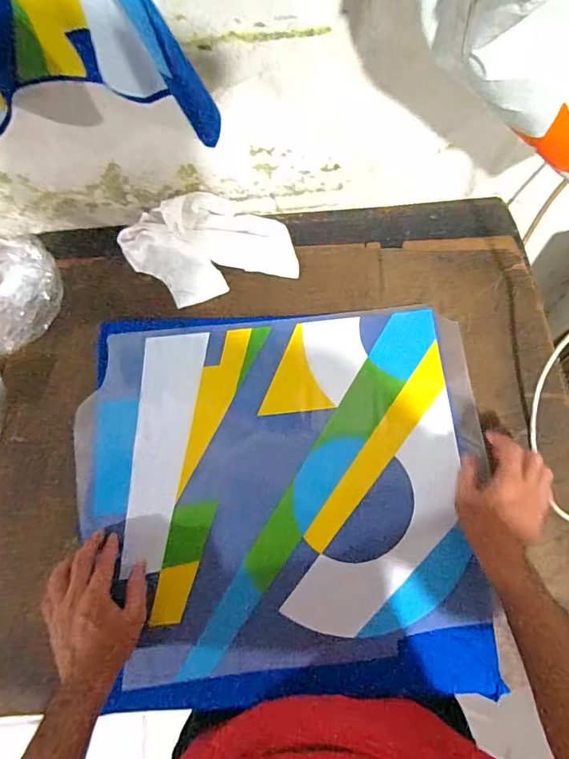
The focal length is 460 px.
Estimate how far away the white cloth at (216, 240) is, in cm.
68.1
